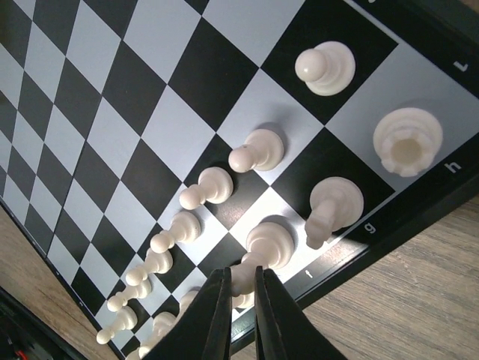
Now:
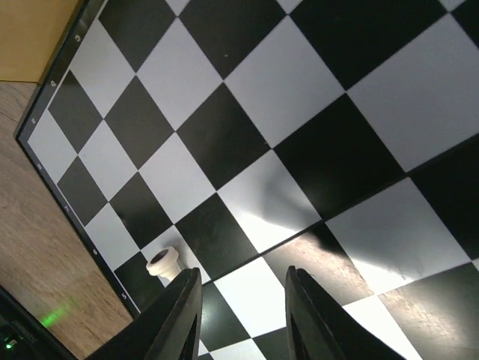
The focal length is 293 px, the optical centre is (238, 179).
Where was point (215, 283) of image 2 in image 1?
[64, 208]
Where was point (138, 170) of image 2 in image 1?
[12, 144]
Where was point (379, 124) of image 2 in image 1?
[83, 70]
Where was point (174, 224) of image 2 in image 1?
[36, 174]
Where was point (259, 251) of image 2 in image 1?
[72, 174]
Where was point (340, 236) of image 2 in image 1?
[95, 147]
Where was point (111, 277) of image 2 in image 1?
[25, 231]
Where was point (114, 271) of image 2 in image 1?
[24, 225]
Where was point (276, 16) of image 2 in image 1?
[29, 23]
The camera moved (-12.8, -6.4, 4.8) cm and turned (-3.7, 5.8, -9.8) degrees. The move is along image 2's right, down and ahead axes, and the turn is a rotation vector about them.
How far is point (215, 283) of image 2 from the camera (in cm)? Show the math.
Match in image 1: (64, 208)
Lens distortion: small
With the camera's turn undone = (64, 208) rotated by (3.7, -5.8, 9.8) degrees = (21, 156)
Parallax in x = 21 - 215 = -194 px
Pixels from centre = 21 - 238 = -217 px
Depth = (focal length × move right - pixels from centre × move ahead) / parallax = (293 × (-12.8) - (-217) × 4.8) / (-194) = (-3750.4 - (-1041.6)) / (-194) = -2708.8 / (-194) = 14.0 cm
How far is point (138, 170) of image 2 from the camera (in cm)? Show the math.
Match in image 1: (12, 144)
Lens distortion: small
With the camera's turn undone = (12, 144) rotated by (3.7, -5.8, 9.8) degrees = (-31, 76)
Parallax in x = -31 - 138 = -169 px
Pixels from centre = -31 - 238 = -269 px
Depth = (focal length × move right - pixels from centre × move ahead) / parallax = (293 × (-12.8) - (-269) × 4.8) / (-169) = (-3750.4 - (-1291.2)) / (-169) = -2459.2 / (-169) = 14.6 cm
